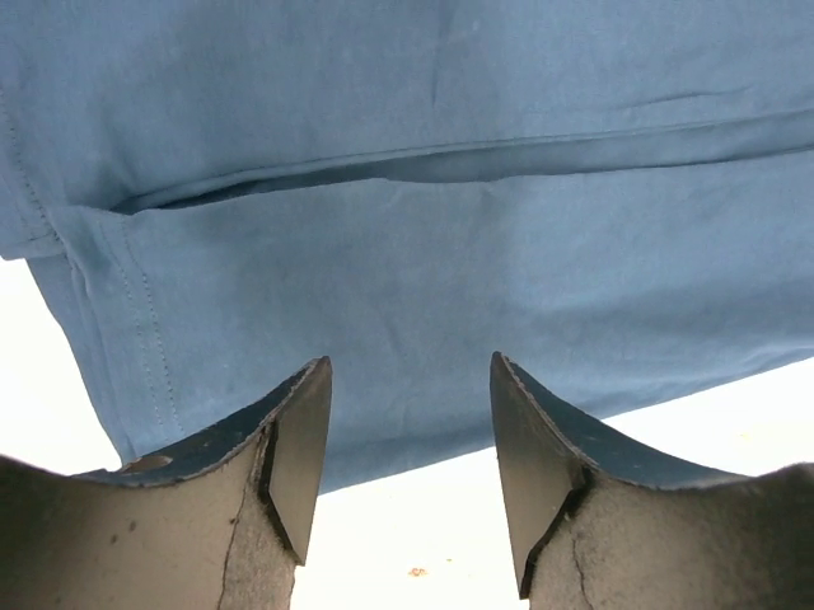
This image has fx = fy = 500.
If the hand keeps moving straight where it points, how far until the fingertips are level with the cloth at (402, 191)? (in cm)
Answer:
6.9 centimeters
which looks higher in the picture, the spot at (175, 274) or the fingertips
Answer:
the spot at (175, 274)
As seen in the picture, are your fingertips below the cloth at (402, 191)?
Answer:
yes
